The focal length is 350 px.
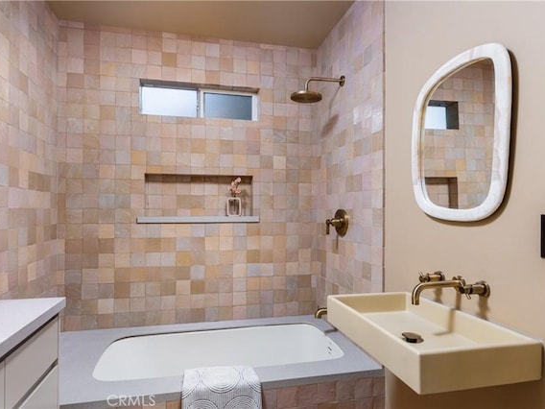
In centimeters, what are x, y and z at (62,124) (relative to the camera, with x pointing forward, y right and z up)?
(238, -143, 55)

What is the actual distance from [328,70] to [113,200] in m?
1.81

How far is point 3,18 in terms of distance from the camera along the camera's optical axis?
1.70 metres

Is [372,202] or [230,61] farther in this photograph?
[230,61]

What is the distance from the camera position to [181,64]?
2565 mm

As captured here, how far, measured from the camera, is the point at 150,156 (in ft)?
8.17

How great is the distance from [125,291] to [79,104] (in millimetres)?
1334

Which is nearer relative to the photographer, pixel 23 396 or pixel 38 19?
pixel 23 396

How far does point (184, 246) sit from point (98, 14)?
166 centimetres

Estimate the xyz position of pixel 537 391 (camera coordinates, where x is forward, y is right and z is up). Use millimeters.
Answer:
(1042, 789, -555)

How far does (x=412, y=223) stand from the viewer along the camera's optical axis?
5.43 feet

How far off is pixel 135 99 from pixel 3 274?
138cm

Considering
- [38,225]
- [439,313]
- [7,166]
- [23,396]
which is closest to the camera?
[23,396]

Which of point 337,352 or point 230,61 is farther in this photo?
point 230,61

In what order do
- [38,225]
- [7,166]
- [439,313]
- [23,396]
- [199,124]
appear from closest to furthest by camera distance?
[23,396] < [439,313] < [7,166] < [38,225] < [199,124]

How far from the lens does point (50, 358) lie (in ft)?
3.99

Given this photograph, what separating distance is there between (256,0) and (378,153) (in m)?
1.21

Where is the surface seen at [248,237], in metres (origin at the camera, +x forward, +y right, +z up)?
(2.66, -0.19, -0.25)

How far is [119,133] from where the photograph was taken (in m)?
2.45

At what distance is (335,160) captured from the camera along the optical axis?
2.45m

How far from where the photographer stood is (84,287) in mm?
2410

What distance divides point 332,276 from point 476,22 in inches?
67.8

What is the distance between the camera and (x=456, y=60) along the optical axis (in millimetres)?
1360
